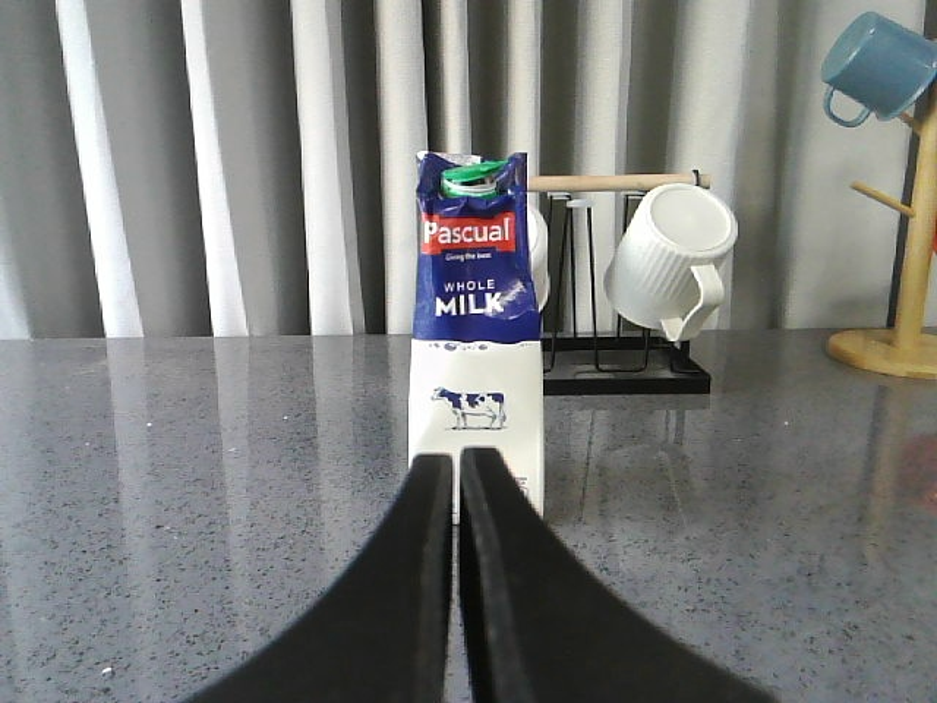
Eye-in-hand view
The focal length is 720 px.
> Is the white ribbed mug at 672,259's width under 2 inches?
No
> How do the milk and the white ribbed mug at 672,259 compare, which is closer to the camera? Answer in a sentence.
The milk is the nearer one.
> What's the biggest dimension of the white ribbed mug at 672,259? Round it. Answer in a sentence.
That's around 5 inches.
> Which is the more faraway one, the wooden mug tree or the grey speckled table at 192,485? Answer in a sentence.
It would be the wooden mug tree.
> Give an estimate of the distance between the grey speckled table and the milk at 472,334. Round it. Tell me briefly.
Straight line: 9 inches.
